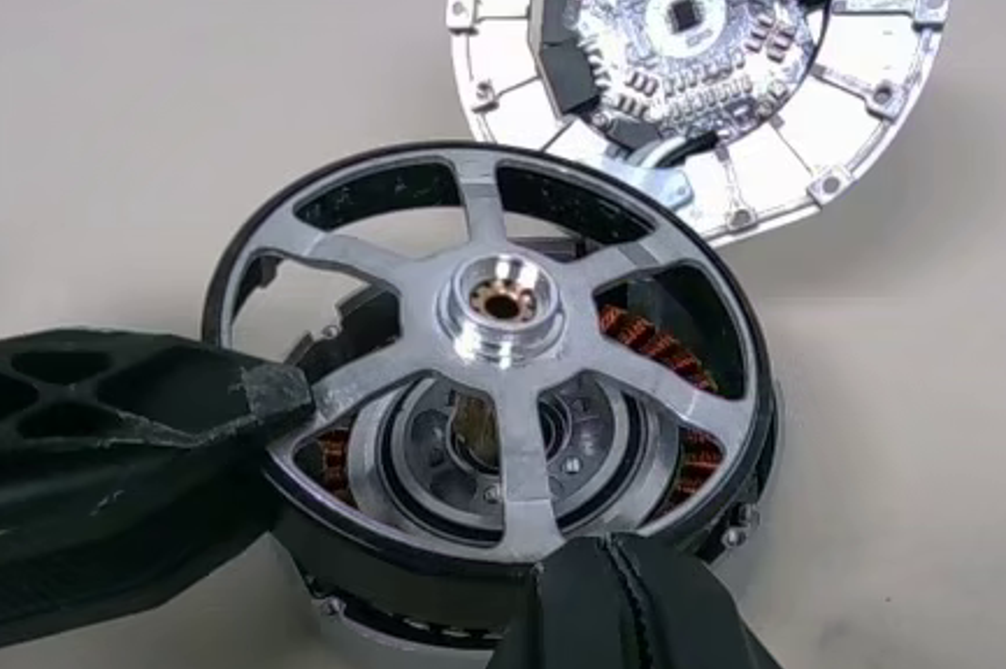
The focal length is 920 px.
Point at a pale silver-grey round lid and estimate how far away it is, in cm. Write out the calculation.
Location: (767, 45)
Edges: (456, 76), (928, 76)
Size in pixels = 928 − 456 = 472 px
Actual size ≈ 8.8 cm
Distance from the camera = focal length × actual size ÷ size in pixels = 920 × 8.8 ÷ 472 = 17.2 cm
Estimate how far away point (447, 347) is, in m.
0.12
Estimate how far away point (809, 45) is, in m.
0.17
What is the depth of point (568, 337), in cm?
13.1
